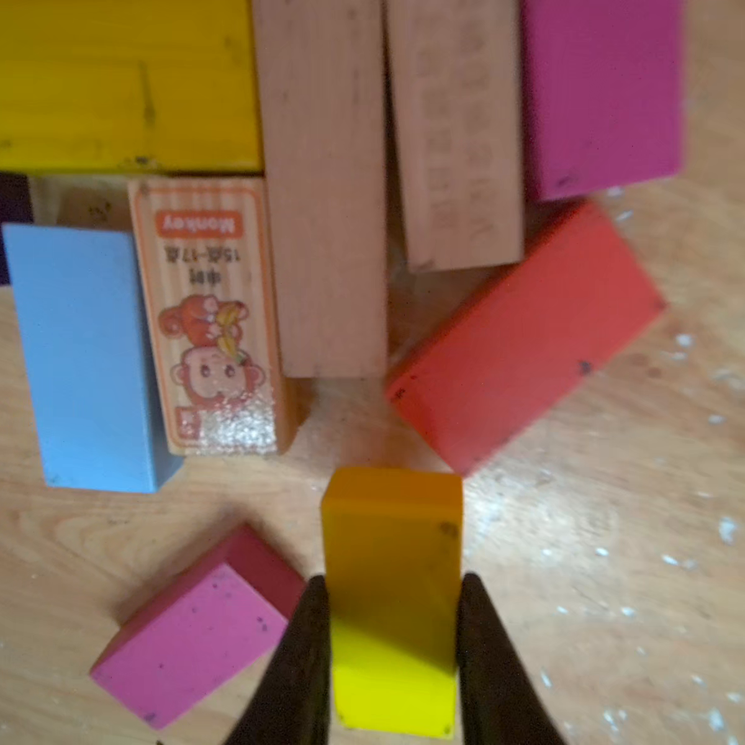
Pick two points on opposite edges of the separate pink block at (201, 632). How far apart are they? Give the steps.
Actual size ≈ 6.3 cm
Edge pixels: (120, 703), (286, 559)
Apparent size = √((286 − 120)² + (703 − 559)²) = 220 px
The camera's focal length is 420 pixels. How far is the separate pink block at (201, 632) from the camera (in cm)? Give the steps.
Distance from the camera = focal length × actual size ÷ apparent size = 420 × 6.3 ÷ 220 = 12.0 cm
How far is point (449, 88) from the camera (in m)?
0.08
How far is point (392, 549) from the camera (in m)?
0.08
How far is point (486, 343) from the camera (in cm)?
9.5
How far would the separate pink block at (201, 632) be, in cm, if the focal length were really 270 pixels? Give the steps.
Distance from the camera = focal length × actual size ÷ apparent size = 270 × 6.3 ÷ 220 = 7.7 cm
